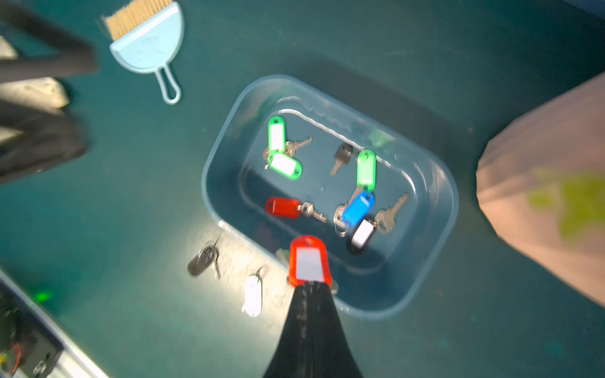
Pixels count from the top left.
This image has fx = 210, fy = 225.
Operator: For this photo, is the point at (130,70) or the point at (454,138) closer to the camera?
Robot: The point at (454,138).
Operator: How far away from the viewer does the point at (124,45) sit? (Unit: cm) No need to be exact.
Robot: 32cm.
Operator: Give the 3D distance separating the point at (356,67) and the point at (124,45). (Unit: cm) No need to be exact.
Robot: 35cm.
Operator: Can you tell how far the point at (239,203) is from the camera? (Unit: cm) No need to be exact.
Robot: 29cm.
Operator: what depth is the point at (356,67) at
(Unit: cm) No need to be exact.
Robot: 28cm.
Operator: does the point at (173,179) exceed 18cm in distance from the camera
Yes or no?
Robot: Yes.
